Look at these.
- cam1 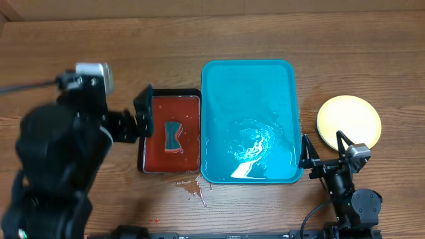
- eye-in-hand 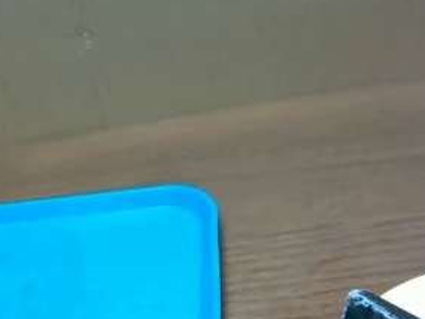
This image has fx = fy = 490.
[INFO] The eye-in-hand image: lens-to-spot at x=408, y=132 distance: 502mm
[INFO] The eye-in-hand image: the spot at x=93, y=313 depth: 343mm
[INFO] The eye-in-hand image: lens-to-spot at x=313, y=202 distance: 427mm
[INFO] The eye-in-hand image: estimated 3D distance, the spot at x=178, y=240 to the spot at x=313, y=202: 116mm
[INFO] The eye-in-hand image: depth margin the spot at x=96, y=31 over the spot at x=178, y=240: 179mm
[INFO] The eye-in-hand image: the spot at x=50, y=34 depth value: 583mm
